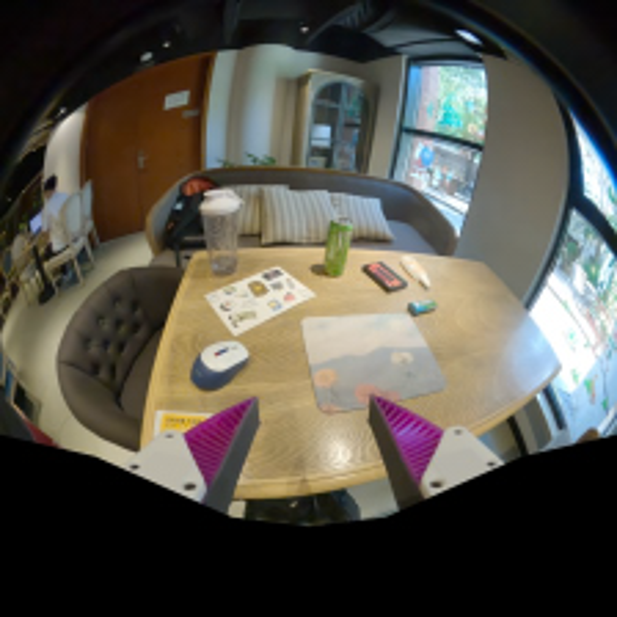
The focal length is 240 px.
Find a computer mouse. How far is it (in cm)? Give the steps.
Location: (224, 359)
Endpoints: (203, 349), (233, 379)
Apparent span = √((233 - 203)² + (379 - 349)²) = 42 px
Physical span ≈ 6.7 cm
Depth = focal length × physical span / apparent span = 240 × 6.7 / 42 = 38.3 cm
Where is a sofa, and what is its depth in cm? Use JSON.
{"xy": [307, 180], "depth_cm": 148.0}
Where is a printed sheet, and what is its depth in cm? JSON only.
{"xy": [260, 296], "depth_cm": 54.5}
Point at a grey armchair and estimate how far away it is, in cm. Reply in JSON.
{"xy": [117, 345], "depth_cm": 59.6}
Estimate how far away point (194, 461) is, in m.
0.08
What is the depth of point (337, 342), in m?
0.46
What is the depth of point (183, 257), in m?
1.10
